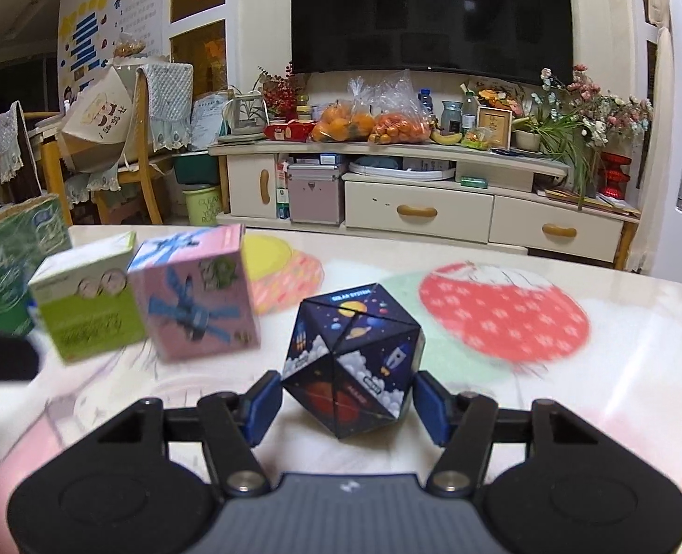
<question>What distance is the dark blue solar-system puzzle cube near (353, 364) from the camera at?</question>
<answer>112 millimeters</answer>
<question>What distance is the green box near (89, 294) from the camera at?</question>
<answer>187 millimeters</answer>
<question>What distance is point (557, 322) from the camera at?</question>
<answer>221 millimeters</answer>
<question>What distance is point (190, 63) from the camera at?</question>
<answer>1510 millimeters</answer>
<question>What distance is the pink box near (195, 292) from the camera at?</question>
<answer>179 millimeters</answer>
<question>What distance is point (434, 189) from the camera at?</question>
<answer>1160 millimeters</answer>
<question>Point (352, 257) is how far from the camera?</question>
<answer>328 millimeters</answer>
